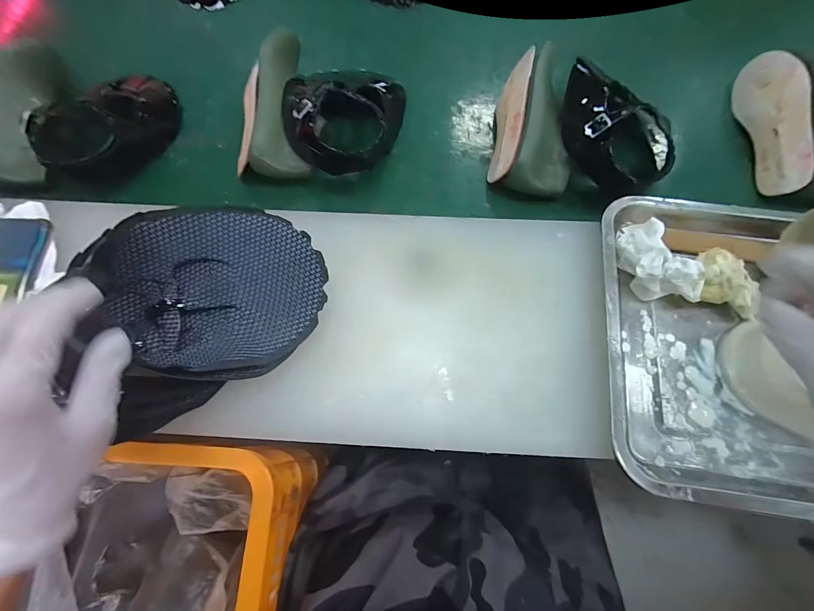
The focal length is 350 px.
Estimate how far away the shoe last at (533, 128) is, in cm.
46.0
